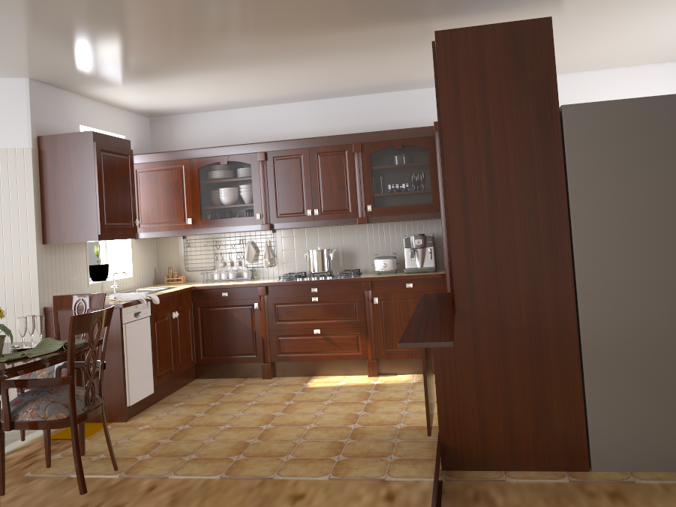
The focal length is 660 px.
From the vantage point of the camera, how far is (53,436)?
4376 mm

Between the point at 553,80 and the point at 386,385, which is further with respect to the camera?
the point at 386,385

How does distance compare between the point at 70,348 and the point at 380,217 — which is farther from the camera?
the point at 380,217

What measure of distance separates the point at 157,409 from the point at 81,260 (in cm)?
131

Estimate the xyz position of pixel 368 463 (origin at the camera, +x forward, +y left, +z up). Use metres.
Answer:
(3.55, -0.16, -1.09)

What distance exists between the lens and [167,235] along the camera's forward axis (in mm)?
5974

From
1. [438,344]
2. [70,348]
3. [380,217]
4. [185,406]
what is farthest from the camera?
[380,217]

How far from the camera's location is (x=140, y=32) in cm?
374

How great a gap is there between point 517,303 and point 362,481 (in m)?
1.15

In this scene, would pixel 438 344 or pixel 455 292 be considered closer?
pixel 438 344

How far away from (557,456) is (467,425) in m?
0.44

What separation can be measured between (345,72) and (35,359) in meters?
3.22

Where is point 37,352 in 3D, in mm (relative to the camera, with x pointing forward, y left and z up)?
(2959, 1338, -437)

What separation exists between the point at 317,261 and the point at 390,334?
0.89m

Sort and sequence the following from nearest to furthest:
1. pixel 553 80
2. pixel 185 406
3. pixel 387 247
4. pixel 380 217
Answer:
pixel 553 80 → pixel 185 406 → pixel 380 217 → pixel 387 247

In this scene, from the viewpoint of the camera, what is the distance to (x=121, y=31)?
3695 mm

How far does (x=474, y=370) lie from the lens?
333 centimetres

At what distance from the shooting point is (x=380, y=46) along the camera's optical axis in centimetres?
443

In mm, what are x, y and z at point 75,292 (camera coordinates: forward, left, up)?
(5076, 2014, -301)

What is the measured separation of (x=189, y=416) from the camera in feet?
15.3

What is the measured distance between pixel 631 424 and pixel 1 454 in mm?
2821

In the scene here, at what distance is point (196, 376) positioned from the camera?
5.87 meters

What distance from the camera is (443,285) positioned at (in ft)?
17.8
